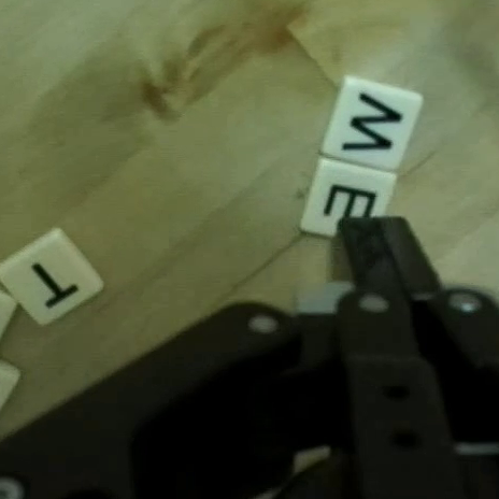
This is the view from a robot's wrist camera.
(1) how wide the tile located at 45,275 is?
A: 7.4 centimeters
B: 4.7 centimeters
C: 3.0 centimeters
D: 1.9 centimeters
Solution: D
(2) The tile located at 45,275 is how far from the camera?
A: 18.5 centimeters
B: 34.7 centimeters
C: 64.9 centimeters
D: 121.6 centimeters
Solution: A
